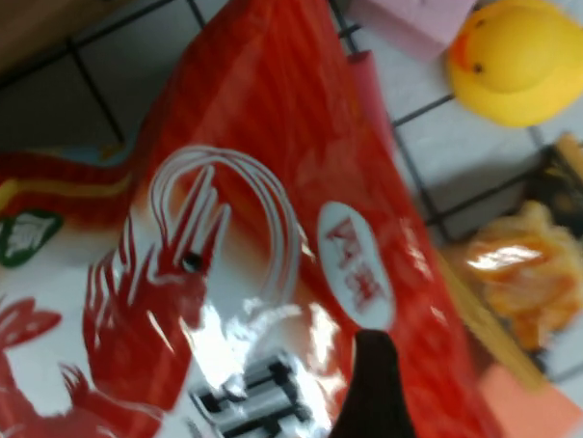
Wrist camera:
- How far is the spot at pixel (128,55) from me, looking through this camera?
A) 51 centimetres B) 24 centimetres C) 230 centimetres D) 108 centimetres
- B
- What is the distance between the camera and the pink block near (421,11)?
A) 31 centimetres B) 44 centimetres C) 22 centimetres
- C
- How far would I have to move to get from the spot at pixel (558,332) to the spot at pixel (563,308) in a straight line? No need to be exact.
- 1 centimetre
- Please report the distance between the lens and the spot at pixel (563,308).
A) 7 centimetres B) 23 centimetres C) 13 centimetres
- B
- How far away does the spot at pixel (558,332) sit from the point where this was shot?
A) 5 centimetres B) 14 centimetres C) 24 centimetres D) 8 centimetres
- C
- How far would I have to move to get from the pink block near (421,11) to the spot at pixel (380,21) in a straight line? No need to be exact.
- 2 centimetres
